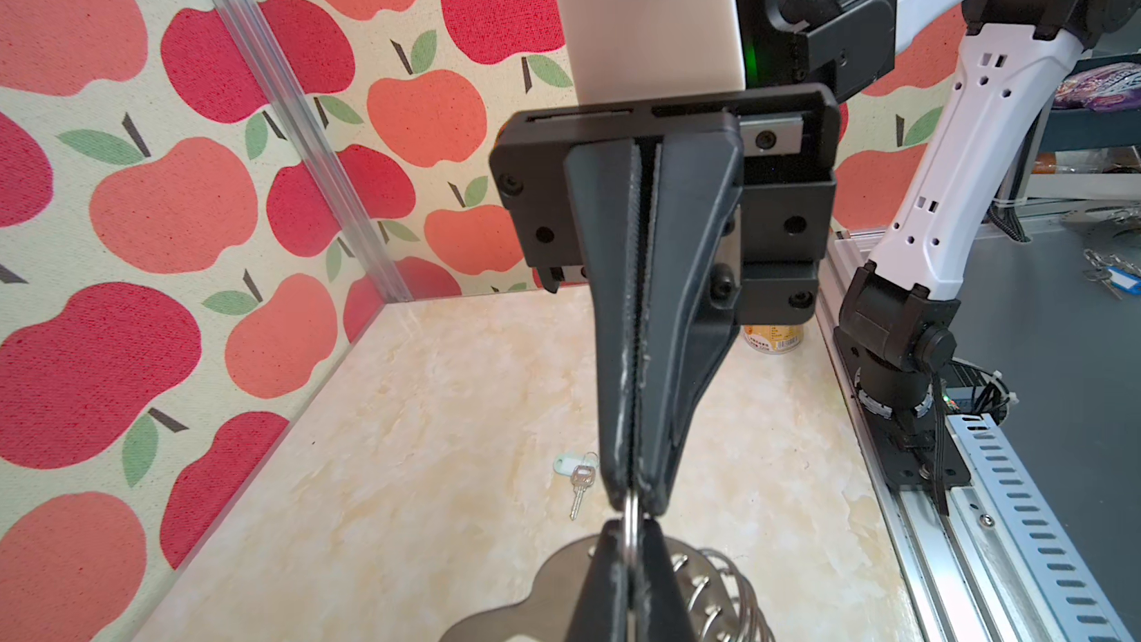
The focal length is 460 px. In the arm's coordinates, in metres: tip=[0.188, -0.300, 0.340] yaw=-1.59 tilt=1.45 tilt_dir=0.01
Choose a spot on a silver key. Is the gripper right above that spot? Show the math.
Silver key: at (582, 478)
Where the gripper would land: (631, 538)
Error right in the picture ≈ -0.119 m
Error up in the picture ≈ 0.243 m
Picture right, in the arm's axes = (cos(yaw), sin(yaw)) = (cos(-1.59), sin(-1.59)) = (-0.019, -1.000)
Picture up, in the arm's axes = (-sin(yaw), cos(yaw)) = (1.000, -0.019)
Move = error right * picture right + error up * picture up = -0.119 * (-0.019, -1.000) + 0.243 * (1.000, -0.019) = (0.245, 0.114) m
New position = tip + move = (0.188, -0.300) + (0.245, 0.114) = (0.433, -0.186) m
Distance to move = sqrt(0.245^2 + 0.114^2) = 0.270 m
Lined up (within 0.02 m)? 0.270 >= 0.02, so no
